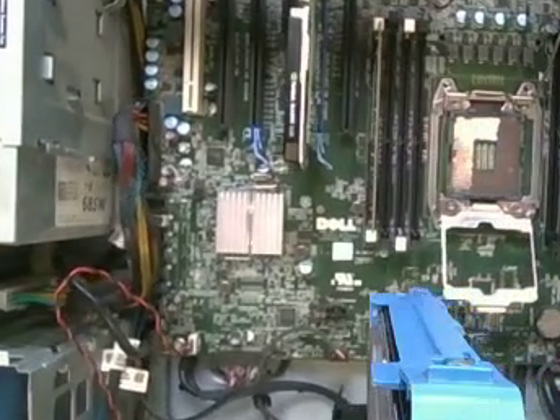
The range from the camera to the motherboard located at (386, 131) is 42.8 centimeters.
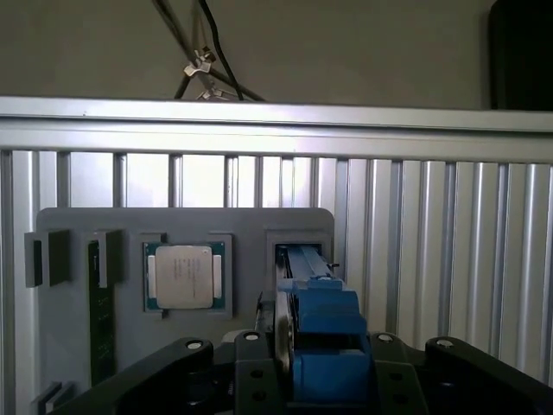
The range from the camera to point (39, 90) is 99.6 centimeters.
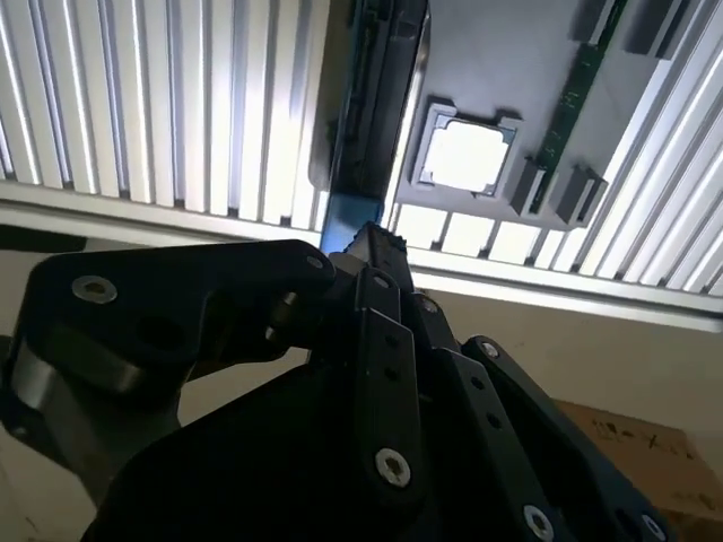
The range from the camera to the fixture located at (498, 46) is 27.2 centimeters.
